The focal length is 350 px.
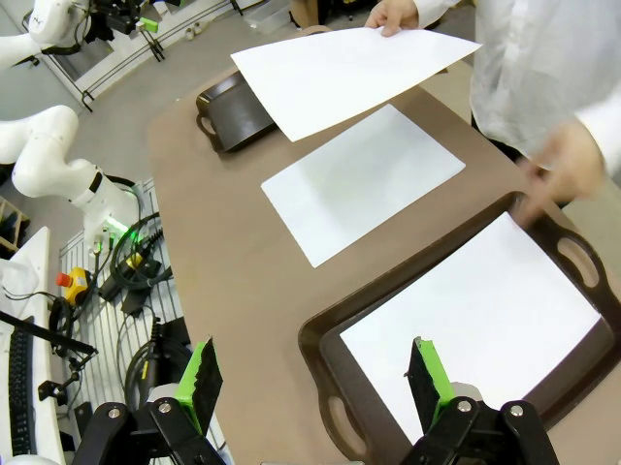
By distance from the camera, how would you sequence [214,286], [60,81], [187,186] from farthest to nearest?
[60,81]
[187,186]
[214,286]

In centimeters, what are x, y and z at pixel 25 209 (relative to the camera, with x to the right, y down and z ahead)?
(-318.7, -36.9, 293.9)

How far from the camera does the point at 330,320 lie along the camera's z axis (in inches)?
17.90

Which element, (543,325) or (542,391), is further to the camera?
(543,325)

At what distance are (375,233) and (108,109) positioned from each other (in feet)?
12.986

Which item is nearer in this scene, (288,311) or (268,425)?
(268,425)

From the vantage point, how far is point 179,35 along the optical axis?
354.1 centimetres

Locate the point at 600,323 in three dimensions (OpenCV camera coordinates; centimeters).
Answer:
(37.9, 10.6, 34.1)

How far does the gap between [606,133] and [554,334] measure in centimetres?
25.3

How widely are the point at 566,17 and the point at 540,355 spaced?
47.5 centimetres

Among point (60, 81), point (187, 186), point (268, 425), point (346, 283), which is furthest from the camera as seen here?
point (60, 81)

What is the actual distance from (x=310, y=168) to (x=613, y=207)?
146.2 centimetres

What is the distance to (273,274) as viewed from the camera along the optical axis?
537 millimetres

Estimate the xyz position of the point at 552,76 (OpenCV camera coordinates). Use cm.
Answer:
(38.3, -26.7, 42.0)

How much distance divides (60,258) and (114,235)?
0.342m

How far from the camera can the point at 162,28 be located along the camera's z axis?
3.381 meters

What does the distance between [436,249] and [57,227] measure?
10.260 ft

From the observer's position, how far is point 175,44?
11.845 feet

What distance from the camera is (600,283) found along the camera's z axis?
35.5 centimetres

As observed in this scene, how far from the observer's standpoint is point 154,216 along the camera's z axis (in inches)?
34.44

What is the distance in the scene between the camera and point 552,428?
0.311 meters

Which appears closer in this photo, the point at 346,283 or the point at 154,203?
the point at 346,283

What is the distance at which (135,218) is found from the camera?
89.2 cm
